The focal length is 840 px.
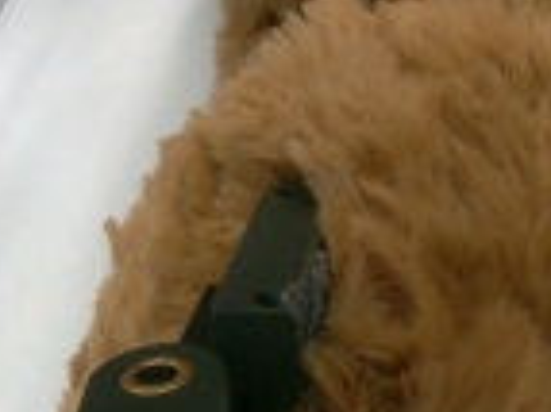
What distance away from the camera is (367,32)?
0.11m

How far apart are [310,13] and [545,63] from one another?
35mm

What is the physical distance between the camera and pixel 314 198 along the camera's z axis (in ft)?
0.30

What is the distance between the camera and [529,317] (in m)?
0.08

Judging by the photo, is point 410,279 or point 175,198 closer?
point 410,279

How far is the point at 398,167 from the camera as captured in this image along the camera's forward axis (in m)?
0.09

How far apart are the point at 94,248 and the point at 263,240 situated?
16.5 cm

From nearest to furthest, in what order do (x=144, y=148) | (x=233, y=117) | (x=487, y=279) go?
(x=487, y=279), (x=233, y=117), (x=144, y=148)

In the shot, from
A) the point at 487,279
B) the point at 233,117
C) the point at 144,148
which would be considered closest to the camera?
the point at 487,279

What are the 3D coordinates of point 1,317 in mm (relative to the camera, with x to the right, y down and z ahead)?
(-72, 30, 241)

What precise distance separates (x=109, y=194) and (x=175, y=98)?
36mm

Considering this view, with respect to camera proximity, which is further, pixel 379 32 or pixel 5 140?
pixel 5 140

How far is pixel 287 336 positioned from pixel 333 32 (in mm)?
47

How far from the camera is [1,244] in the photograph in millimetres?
254

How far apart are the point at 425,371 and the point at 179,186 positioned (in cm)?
4.4

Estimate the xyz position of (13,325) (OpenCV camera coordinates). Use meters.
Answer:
(-0.068, 0.032, 0.239)

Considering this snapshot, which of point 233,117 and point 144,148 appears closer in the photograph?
point 233,117

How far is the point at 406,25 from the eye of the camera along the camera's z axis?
0.10 meters

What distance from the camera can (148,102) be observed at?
10.41 inches

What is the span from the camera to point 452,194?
8.6 cm

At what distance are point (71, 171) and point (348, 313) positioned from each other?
0.627 feet

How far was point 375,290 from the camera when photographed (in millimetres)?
83

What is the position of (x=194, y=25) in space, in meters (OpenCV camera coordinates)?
(-0.025, -0.058, 0.275)
